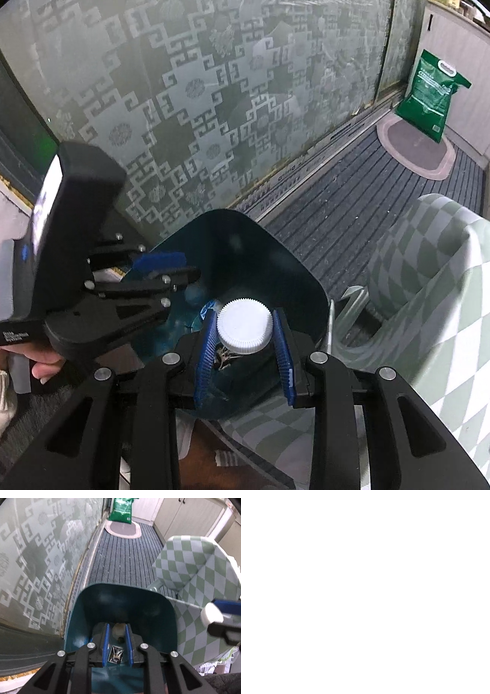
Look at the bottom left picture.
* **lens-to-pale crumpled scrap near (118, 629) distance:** 16.8 inches
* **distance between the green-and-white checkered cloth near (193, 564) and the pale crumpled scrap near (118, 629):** 14.7 inches
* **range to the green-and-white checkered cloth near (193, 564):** 7.0 inches
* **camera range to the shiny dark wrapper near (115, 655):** 14.5 inches
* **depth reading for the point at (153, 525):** 41.2 inches
